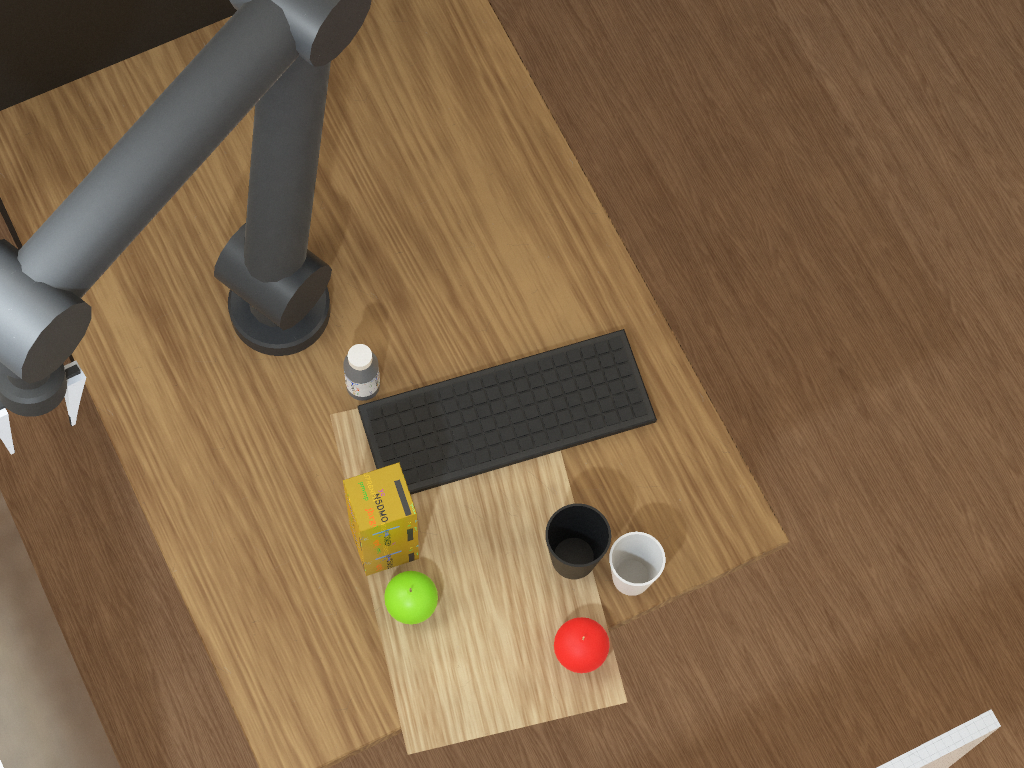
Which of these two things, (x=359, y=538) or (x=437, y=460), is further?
(x=437, y=460)

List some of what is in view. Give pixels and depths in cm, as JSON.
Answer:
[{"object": "keyboard", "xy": [509, 412], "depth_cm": 268.3}]

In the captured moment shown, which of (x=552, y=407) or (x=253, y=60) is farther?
(x=552, y=407)

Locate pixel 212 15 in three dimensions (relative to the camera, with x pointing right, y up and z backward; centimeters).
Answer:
(-40.5, 49.9, -286.5)

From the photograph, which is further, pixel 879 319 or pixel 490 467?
pixel 879 319

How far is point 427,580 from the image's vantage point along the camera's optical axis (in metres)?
2.571

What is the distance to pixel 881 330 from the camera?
12.299 ft

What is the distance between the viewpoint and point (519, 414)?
268.3 centimetres

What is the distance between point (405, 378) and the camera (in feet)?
8.907

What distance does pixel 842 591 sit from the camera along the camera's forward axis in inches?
141.03

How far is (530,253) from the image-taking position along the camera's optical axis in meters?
2.780

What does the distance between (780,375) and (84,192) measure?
1.863 m

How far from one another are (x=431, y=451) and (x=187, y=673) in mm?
1025

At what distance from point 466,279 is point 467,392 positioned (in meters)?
0.164

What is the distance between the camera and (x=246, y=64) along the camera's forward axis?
2115mm

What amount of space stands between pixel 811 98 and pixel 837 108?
51mm

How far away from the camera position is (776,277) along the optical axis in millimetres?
3778

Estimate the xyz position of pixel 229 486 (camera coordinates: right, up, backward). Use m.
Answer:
(-0.355, -0.129, -2.659)
